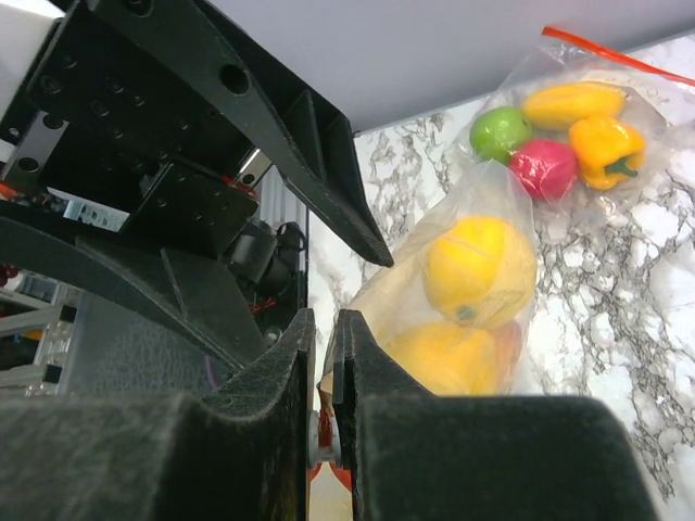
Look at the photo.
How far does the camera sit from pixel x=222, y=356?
~16.6 centimeters
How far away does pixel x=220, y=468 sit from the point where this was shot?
~3.7 centimeters
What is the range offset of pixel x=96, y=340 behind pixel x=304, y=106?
~60.2 centimeters
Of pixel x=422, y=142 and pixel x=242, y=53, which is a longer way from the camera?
pixel x=422, y=142
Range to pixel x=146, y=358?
~70.8 centimeters
